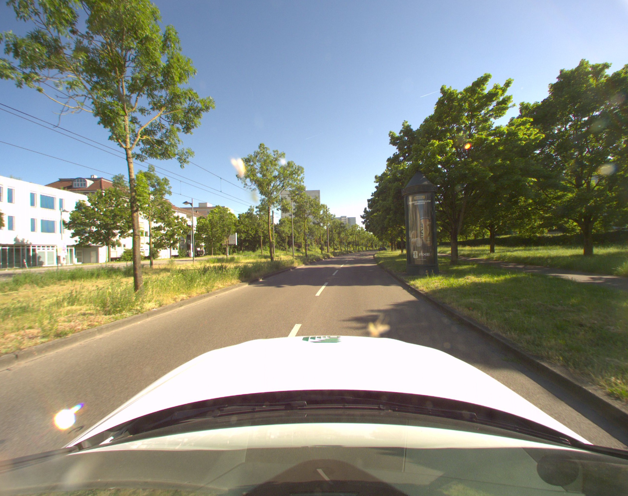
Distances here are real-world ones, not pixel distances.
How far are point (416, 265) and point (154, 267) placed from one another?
60.7ft

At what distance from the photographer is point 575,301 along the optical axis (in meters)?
4.78

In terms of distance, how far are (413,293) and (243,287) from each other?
6.42 metres

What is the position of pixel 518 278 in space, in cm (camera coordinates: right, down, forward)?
(658, 103, 772)

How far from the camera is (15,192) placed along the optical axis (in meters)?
29.1

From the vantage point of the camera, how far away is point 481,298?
220 inches

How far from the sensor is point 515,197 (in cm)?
1682

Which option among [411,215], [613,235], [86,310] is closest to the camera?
[86,310]

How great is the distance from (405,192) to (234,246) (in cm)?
5415

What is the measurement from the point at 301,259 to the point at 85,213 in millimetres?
27104

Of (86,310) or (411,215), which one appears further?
(411,215)

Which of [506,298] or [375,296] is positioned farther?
[375,296]

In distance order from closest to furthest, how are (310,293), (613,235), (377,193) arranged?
(310,293), (377,193), (613,235)

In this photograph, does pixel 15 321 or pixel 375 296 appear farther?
pixel 375 296

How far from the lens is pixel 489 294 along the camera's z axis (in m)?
5.97

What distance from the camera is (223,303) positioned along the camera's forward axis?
6717 mm

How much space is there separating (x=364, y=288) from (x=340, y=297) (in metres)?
1.86

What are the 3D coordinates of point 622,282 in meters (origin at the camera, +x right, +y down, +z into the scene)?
(9.22, 1.09, 7.14)

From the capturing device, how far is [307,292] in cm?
816

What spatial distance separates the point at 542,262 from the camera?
1340 centimetres

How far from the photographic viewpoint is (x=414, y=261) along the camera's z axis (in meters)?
11.6

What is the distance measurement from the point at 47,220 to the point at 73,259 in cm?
660

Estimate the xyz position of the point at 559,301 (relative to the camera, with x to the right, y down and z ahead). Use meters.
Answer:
(4.83, 1.09, 4.72)
